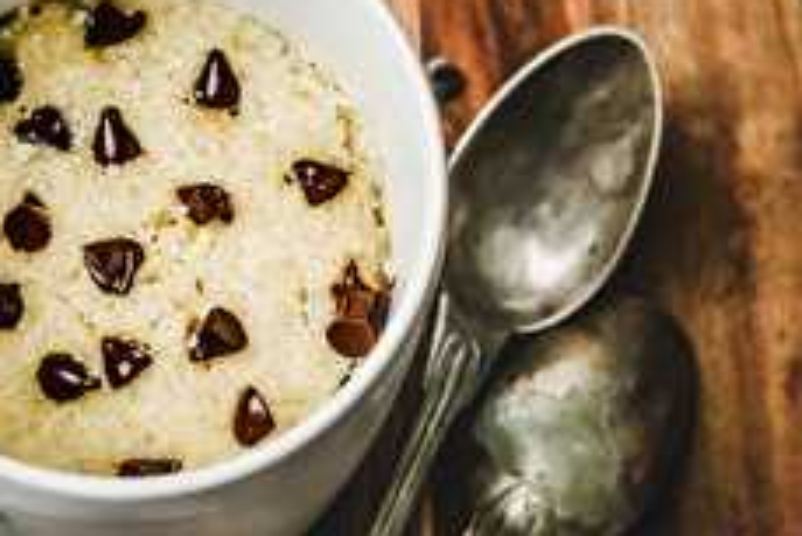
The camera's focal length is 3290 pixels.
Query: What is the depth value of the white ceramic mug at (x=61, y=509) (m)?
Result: approximately 0.426m
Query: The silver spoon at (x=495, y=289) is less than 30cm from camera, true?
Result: no
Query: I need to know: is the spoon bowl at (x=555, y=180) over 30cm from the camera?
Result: yes
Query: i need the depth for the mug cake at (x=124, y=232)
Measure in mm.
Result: approximately 464mm
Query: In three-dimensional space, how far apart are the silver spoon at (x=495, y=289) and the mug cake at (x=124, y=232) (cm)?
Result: approximately 7.1cm
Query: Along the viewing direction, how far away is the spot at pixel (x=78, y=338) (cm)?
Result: approximately 45.9cm
